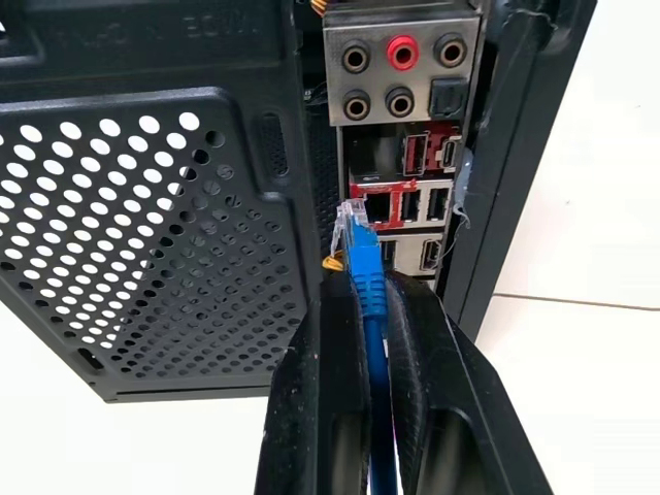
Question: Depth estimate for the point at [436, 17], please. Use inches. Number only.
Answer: 3.7

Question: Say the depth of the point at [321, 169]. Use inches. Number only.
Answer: 4.9

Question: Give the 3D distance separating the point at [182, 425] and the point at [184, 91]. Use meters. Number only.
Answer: 0.175

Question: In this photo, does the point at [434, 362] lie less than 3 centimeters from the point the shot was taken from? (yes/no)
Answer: No.

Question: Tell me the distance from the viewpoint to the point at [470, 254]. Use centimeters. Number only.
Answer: 14.7

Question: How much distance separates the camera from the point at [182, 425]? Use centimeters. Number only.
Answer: 21.1

